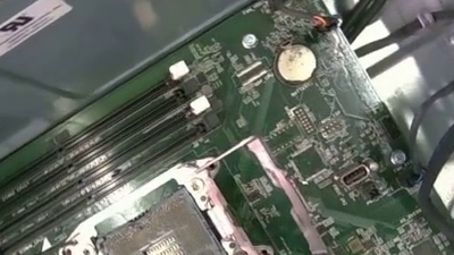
Check whether the camera can see a round coin battery. Answer: Yes.
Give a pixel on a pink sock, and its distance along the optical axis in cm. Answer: I don't see any pink sock in this image.
Where in the image can you see a socket? Answer: (161, 253)
